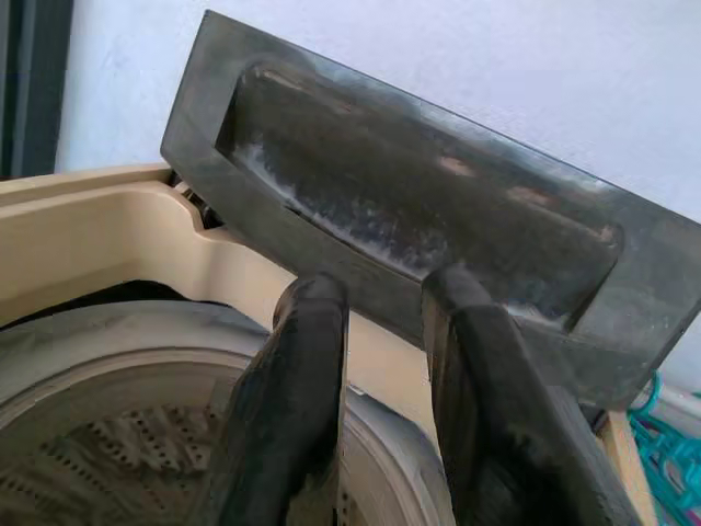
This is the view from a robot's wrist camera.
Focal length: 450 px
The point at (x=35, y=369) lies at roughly 35 cm from the camera.
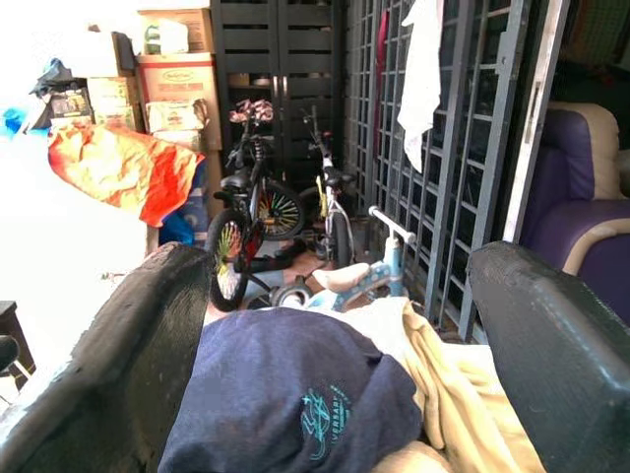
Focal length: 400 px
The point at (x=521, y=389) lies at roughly 8 cm from the camera.
